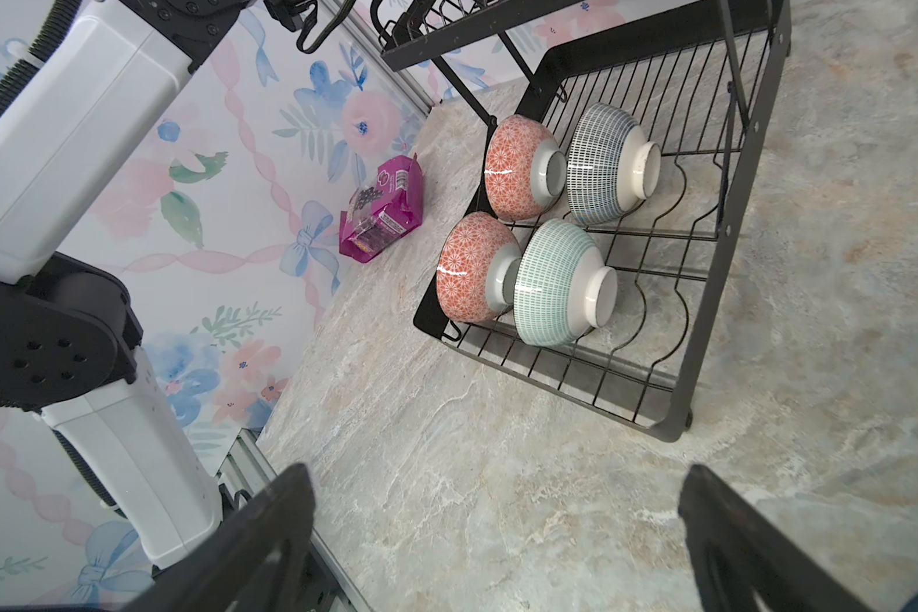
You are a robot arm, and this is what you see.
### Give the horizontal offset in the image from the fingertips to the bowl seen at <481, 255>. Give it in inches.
0.9 in to the left.

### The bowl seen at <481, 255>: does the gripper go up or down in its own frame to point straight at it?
Down.

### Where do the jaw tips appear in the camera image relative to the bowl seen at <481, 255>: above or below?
Below.

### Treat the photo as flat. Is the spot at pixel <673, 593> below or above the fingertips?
Below.

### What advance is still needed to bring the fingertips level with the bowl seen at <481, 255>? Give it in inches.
10.9 in.

